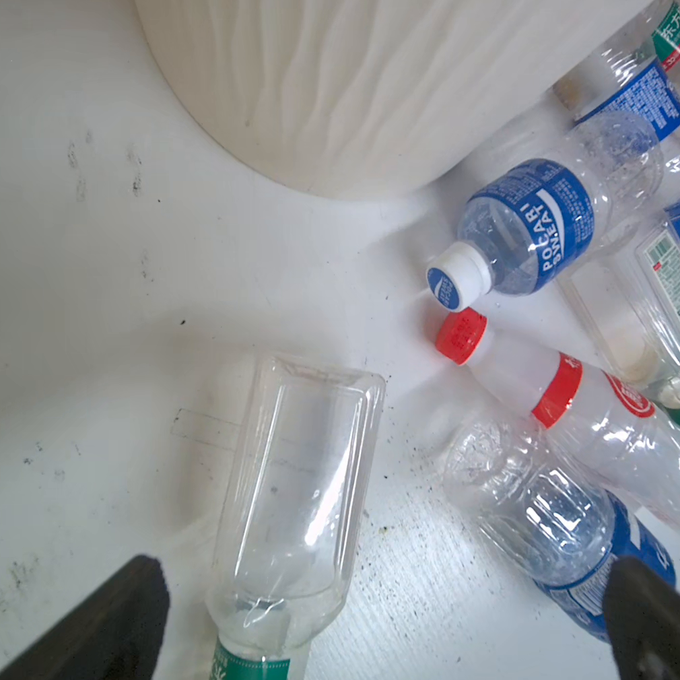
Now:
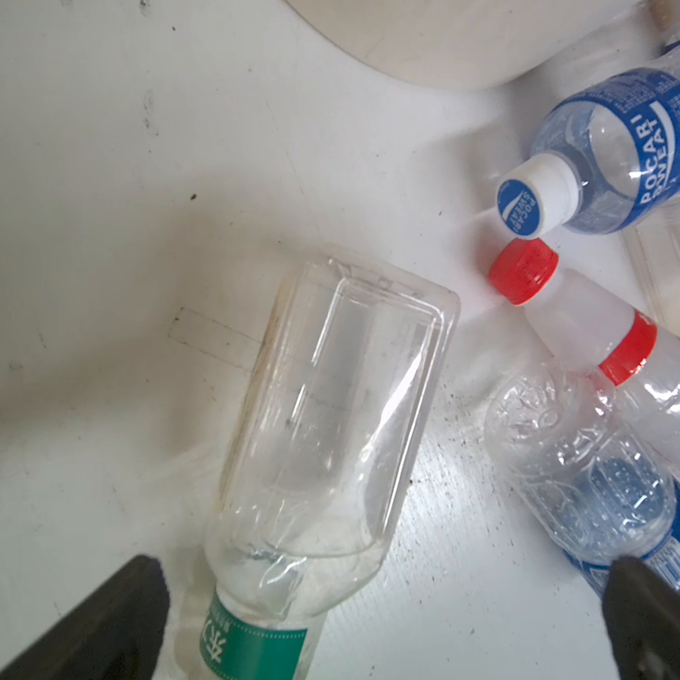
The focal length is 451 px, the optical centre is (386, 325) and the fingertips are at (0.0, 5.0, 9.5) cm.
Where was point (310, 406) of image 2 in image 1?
[290, 474]
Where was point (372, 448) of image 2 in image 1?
[332, 504]
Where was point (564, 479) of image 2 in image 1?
[503, 512]
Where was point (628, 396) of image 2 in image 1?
[566, 432]
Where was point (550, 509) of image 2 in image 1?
[504, 540]
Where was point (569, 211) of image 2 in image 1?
[484, 285]
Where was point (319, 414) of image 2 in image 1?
[297, 480]
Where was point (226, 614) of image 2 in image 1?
[225, 652]
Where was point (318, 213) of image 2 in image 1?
[283, 317]
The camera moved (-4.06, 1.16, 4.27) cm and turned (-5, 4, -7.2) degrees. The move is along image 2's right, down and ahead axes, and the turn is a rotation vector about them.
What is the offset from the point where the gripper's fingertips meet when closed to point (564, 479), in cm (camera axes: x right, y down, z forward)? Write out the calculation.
Same point in image 1: (503, 512)
Lens distortion: small
Corrected for the turn = (503, 512) rotated by (5, -4, 7.2) degrees = (446, 476)
Disparity in x = 446 − 564 = -118 px
Pixels from centre = 446 − 386 = 60 px
Depth = (focal length × move right − pixels from centre × move ahead) ÷ disparity = (451 × (-4.06) − 60 × 4.27) ÷ (-118) = (-1831.06 − 256.2) ÷ (-118) = -2087.26 ÷ (-118) = 17.7 cm
Right of the camera ≈ 7.0 cm
Down from the camera ≈ 5.7 cm
Offset = (right, down, depth) − fingertips = (7.0, 5.7, 17.7) − (0.0, 5.0, 9.5) = (7.0, 0.7, 8.2) cm
Would closing now pinch that exact spot? no
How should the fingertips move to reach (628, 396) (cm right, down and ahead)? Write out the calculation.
Same point in image 1: (566, 432)
Lens distortion: small
Corrected for the turn = (566, 432) rotated by (5, -4, 7.2) degrees = (516, 408)
Disparity in x = 516 − 628 = -112 px
Pixels from centre = 516 − 386 = 130 px
Depth = (focal length × move right − pixels from centre × move ahead) ÷ disparity = (451 × (-4.06) − 130 × 4.27) ÷ (-112) = (-1831.06 − 555.1) ÷ (-112) = -2386.16 ÷ (-112) = 21.3 cm
Right of the camera = (x − centre x) × depth ÷ focal length = (628 − 386) × 21.3 ÷ 451 = 11.4 cm
Down from the camera = (y − centre y) × depth ÷ focal length = (396 − 325) × 21.3 ÷ 451 = 3.4 cm
Offset = (right, down, depth) − fingertips = (11.4, 3.4, 21.3) − (0.0, 5.0, 9.5) = (11.4, -1.6, 11.8) cm
Would closing now pinch that exact spot? no
